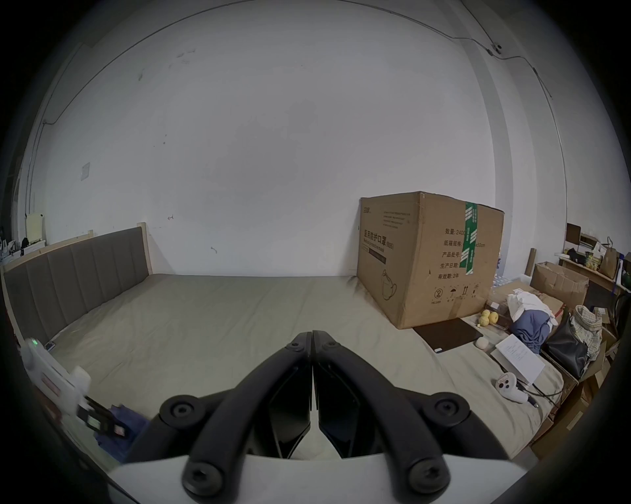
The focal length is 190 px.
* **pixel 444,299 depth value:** 60.3 centimetres.
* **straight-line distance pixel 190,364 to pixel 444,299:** 89.6 centimetres.
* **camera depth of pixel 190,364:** 39.6 centimetres.
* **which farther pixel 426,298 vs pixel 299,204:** Pixel 299,204.
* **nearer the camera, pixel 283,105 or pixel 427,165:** Pixel 283,105.
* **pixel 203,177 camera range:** 96.8 centimetres.
